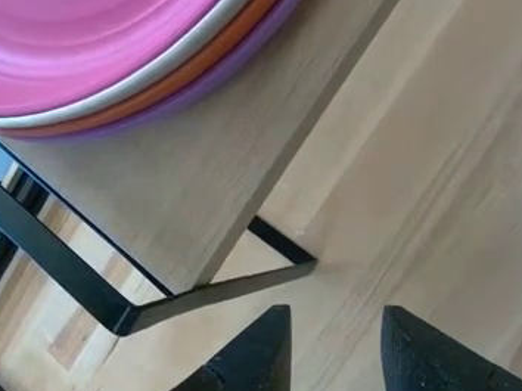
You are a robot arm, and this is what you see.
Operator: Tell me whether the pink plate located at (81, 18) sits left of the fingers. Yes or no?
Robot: Yes.
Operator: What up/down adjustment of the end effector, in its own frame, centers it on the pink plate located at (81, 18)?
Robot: 7.0 cm up.
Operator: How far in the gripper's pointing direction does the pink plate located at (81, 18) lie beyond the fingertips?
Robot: About 5.7 cm.
